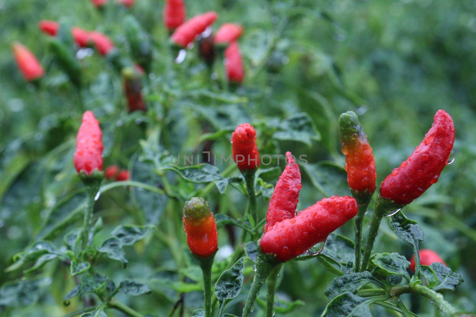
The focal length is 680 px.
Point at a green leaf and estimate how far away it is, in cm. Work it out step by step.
Location: (196, 172)
Endpoints: (159, 168), (221, 175)
Size in pixels = √((221 − 159)² + (175 − 168)²) = 62 px
True size ≈ 2.2 cm
Distance = focal length × true size ÷ size in pixels = 680 × 2.2 ÷ 62 = 24.1 cm
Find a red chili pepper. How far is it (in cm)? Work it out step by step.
Location: (308, 227)
Endpoints: (263, 252), (356, 201)
Size in pixels = √((356 − 263)² + (252 − 201)²) = 106 px
True size ≈ 3.0 cm
Distance = focal length × true size ÷ size in pixels = 680 × 3.0 ÷ 106 = 19.2 cm
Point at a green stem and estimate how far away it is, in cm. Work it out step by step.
Location: (359, 224)
Endpoints: (356, 271), (363, 193)
Size in pixels = √((363 − 356)² + (271 − 193)²) = 78 px
True size ≈ 2.4 cm
Distance = focal length × true size ÷ size in pixels = 680 × 2.4 ÷ 78 = 20.9 cm
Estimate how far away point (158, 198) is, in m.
0.29
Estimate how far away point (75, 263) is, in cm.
23.4
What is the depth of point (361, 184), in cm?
20.5
